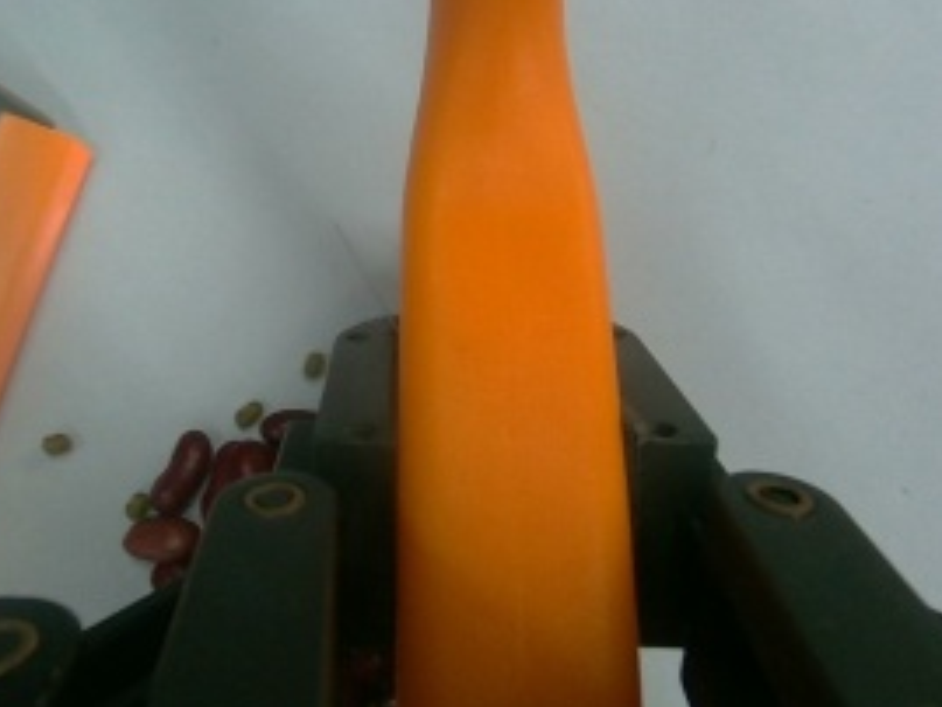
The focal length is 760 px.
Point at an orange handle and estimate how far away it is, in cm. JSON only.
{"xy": [520, 677], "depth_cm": 6.8}
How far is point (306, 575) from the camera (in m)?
0.062
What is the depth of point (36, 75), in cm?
15.2
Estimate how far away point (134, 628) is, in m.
0.067
